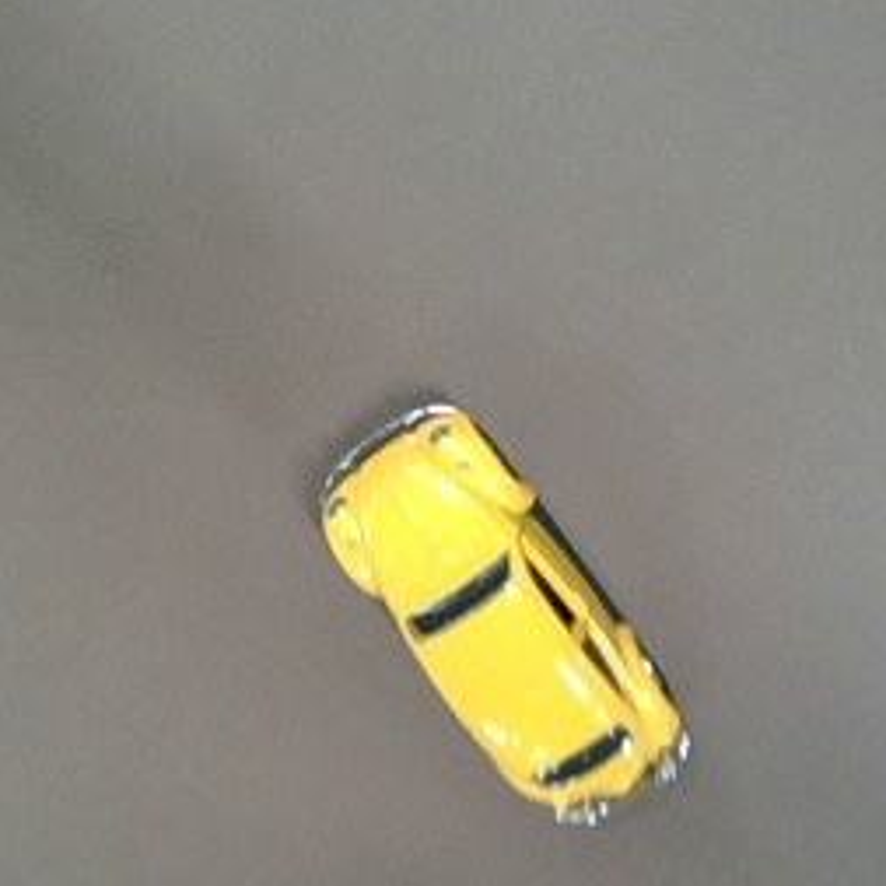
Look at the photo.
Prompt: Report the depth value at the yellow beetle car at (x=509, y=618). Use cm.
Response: around 31.3 cm

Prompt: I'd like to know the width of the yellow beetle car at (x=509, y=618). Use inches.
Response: around 1.9 in

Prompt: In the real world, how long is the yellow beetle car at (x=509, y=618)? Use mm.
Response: around 109 mm

